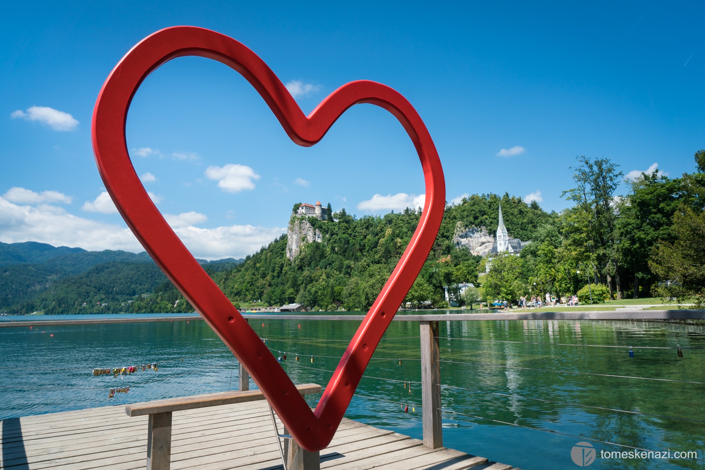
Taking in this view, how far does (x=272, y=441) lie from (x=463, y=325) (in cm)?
3085

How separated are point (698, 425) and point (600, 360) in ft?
20.6

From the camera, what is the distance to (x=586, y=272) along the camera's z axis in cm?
3428

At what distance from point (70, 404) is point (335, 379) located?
1355cm

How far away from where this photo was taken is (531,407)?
317 inches

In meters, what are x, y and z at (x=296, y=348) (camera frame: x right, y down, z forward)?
(-2.67, 5.45, 20.30)

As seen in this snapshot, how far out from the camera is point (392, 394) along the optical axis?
9.93 metres

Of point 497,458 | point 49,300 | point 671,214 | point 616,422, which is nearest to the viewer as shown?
point 497,458

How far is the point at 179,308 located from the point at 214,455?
78.4 metres

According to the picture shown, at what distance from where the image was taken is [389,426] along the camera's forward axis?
22.2ft

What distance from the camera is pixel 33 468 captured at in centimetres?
219

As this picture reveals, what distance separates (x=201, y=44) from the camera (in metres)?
1.33

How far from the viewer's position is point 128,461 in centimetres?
231

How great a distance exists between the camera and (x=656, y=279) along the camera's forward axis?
29.5m

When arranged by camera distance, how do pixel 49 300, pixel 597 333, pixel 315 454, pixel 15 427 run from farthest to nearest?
pixel 49 300 > pixel 597 333 > pixel 15 427 > pixel 315 454

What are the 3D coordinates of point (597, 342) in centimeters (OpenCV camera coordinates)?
(913, 400, 1573)

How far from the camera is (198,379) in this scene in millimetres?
13930

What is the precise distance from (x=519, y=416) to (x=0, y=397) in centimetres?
1599

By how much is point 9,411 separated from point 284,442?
13.4 metres

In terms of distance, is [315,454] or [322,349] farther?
[322,349]

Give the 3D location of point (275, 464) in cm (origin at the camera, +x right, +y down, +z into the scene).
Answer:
(-42, 124, 228)

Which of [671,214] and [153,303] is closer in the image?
[671,214]
